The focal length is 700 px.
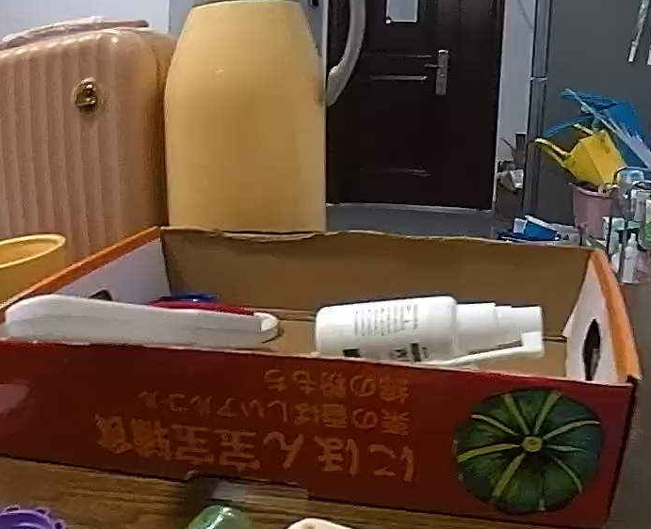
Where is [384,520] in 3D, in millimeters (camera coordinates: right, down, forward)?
(24, 107, 280)

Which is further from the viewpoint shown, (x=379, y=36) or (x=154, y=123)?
(x=379, y=36)

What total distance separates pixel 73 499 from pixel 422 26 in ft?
15.214

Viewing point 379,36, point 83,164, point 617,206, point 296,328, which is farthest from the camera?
point 379,36

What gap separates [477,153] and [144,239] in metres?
4.319

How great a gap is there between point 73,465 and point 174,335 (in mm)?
86

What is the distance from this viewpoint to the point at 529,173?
307.9 cm

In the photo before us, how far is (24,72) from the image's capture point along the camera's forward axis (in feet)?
1.911

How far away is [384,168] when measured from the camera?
481.9 cm

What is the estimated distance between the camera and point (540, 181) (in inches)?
119.17

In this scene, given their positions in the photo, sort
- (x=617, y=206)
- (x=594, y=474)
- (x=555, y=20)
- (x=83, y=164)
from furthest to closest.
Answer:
(x=555, y=20)
(x=617, y=206)
(x=83, y=164)
(x=594, y=474)

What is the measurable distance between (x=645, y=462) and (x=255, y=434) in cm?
19.3

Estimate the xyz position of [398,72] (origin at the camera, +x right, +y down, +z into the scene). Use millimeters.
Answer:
(449, -1319, 4652)

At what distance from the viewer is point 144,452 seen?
31.5 centimetres

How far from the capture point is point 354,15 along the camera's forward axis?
563 millimetres

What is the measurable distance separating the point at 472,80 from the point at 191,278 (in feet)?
14.098

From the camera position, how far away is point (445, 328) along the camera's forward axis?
29.1 cm

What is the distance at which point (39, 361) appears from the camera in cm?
31.5

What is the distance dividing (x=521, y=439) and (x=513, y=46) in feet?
14.939

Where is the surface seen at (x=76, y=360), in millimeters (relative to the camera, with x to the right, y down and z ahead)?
(-115, 38, 308)

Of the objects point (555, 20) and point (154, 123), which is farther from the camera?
point (555, 20)

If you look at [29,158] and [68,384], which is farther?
[29,158]

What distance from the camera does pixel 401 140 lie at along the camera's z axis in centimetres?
474.4
